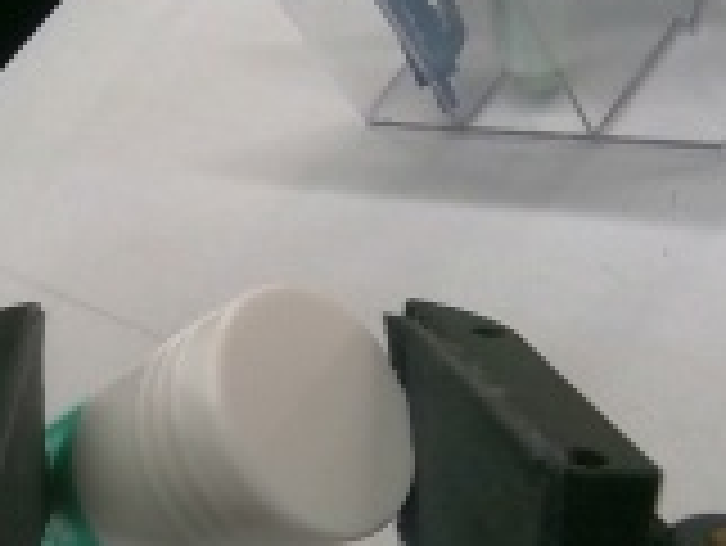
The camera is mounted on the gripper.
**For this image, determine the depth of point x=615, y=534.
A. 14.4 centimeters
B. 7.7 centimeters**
B.

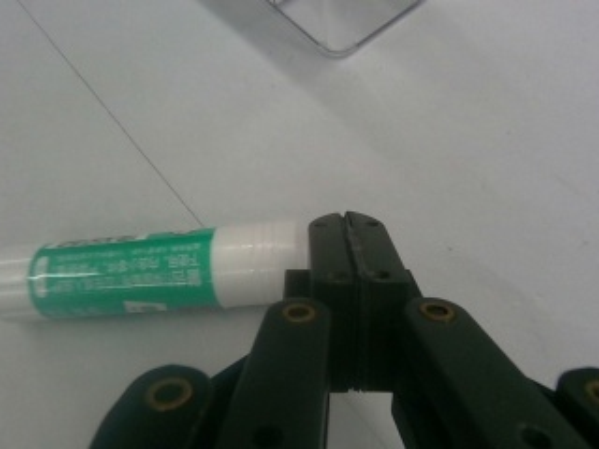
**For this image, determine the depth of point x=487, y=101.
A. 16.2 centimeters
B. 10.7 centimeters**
A.

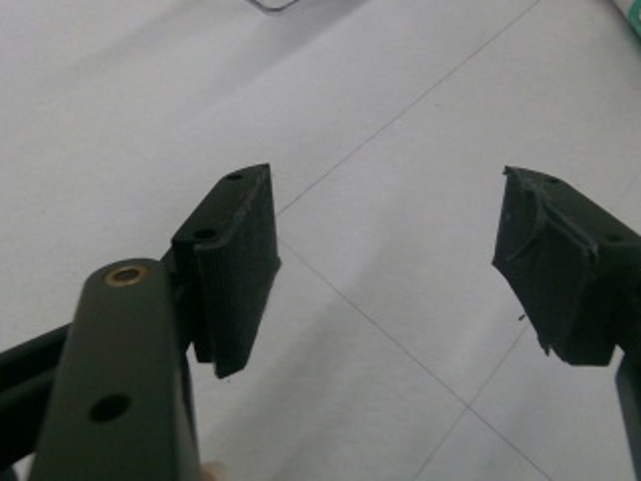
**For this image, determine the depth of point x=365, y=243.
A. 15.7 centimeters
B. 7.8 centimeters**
A.

